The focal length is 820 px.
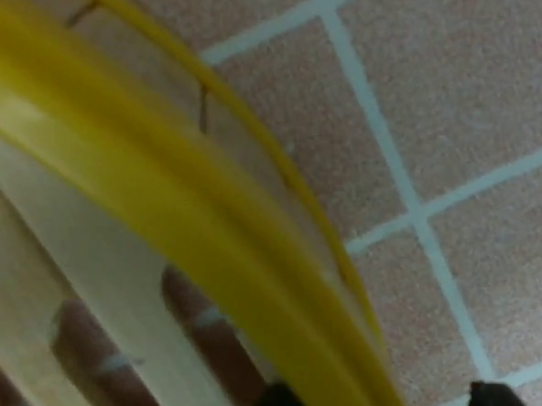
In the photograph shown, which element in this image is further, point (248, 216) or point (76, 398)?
point (76, 398)

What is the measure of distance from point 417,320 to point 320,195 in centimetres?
2.8

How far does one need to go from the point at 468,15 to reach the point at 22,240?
0.072 meters

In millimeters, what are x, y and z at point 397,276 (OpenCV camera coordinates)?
(21, 12, 134)

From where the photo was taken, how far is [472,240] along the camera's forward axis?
13.3 centimetres

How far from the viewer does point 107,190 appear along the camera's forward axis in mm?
73

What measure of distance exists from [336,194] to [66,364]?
0.159 feet

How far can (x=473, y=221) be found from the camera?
0.433 ft

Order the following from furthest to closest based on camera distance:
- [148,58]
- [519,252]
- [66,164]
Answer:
[519,252], [148,58], [66,164]

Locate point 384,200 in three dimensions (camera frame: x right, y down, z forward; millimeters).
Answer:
(18, 0, 130)

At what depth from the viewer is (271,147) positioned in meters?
0.123

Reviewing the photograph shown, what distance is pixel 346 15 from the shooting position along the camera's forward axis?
0.397 feet

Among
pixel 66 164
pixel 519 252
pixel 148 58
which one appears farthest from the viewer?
pixel 519 252

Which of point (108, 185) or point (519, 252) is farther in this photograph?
point (519, 252)

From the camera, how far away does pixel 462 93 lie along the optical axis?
0.412 ft

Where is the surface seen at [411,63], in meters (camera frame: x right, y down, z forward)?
(0.021, -0.021, 0.124)

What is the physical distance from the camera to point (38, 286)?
0.406 feet

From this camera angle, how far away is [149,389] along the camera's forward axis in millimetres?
130

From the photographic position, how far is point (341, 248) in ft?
0.421

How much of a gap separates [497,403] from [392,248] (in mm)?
35

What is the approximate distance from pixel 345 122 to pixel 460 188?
22 millimetres

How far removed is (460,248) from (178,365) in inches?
1.92

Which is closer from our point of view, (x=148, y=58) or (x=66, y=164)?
(x=66, y=164)
